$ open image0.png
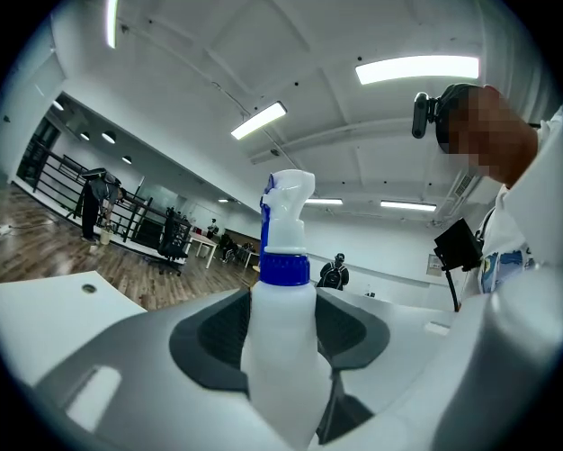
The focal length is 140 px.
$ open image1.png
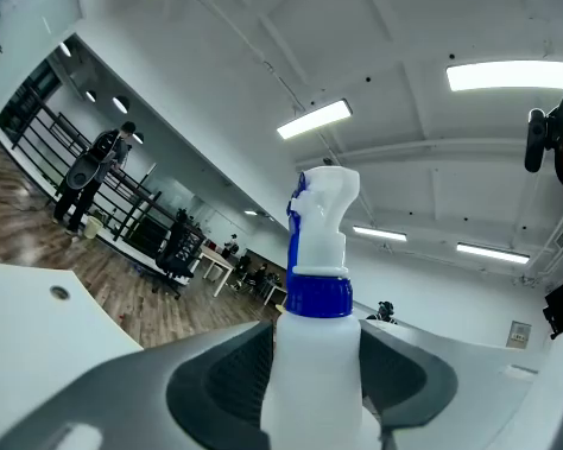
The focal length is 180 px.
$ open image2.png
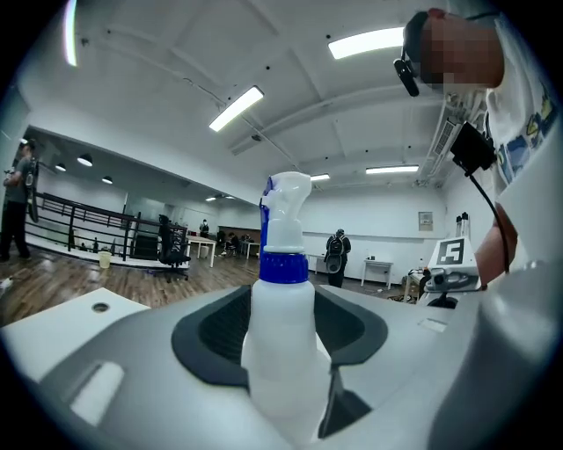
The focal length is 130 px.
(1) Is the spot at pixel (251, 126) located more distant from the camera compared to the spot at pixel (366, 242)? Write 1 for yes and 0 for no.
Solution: 0
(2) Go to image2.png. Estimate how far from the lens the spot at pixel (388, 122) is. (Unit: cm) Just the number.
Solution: 162
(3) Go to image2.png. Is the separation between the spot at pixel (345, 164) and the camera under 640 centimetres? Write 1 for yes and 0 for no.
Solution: 1
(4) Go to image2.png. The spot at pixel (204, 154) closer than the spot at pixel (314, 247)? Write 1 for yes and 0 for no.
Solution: 1
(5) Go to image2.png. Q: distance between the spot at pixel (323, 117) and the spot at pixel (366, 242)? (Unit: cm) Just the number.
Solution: 323
